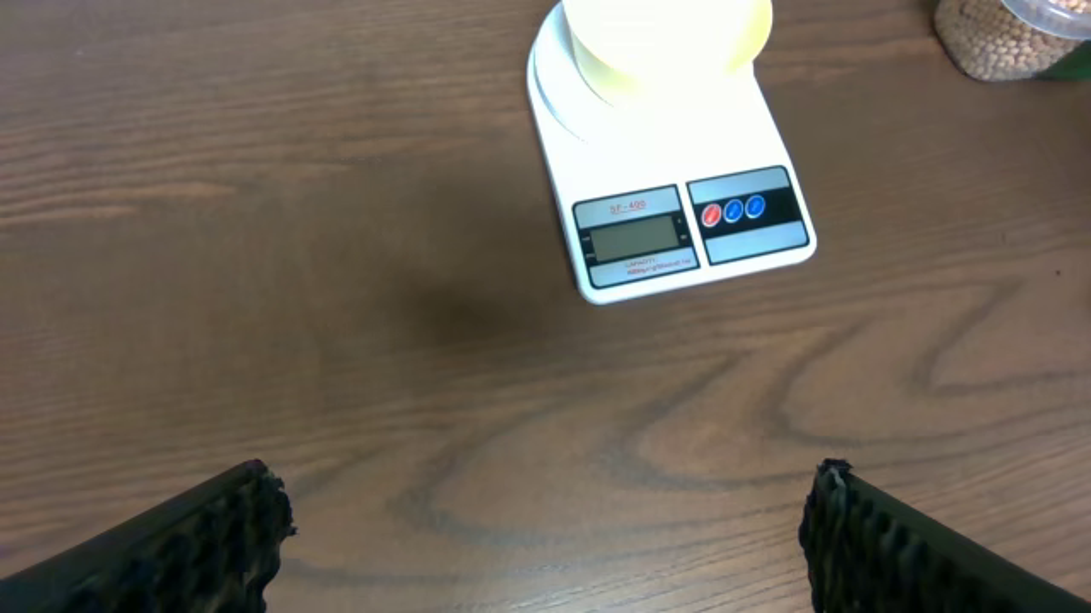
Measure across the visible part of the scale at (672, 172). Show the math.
Physical size ≈ 15.1 cm
Edges: (548, 165), (768, 110)
Size in the image = √((768 − 548)² + (165 − 110)²) = 227 px
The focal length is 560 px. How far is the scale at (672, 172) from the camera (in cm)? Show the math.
Distance from the camera = focal length × physical size ÷ size in the image = 560 × 15.1 ÷ 227 = 37.3 cm
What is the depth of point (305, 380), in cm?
31.5
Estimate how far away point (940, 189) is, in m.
0.375
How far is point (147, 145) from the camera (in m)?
0.359
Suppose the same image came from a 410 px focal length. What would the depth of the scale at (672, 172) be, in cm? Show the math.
Distance from the camera = focal length × physical size ÷ size in the image = 410 × 15.1 ÷ 227 = 27.3 cm
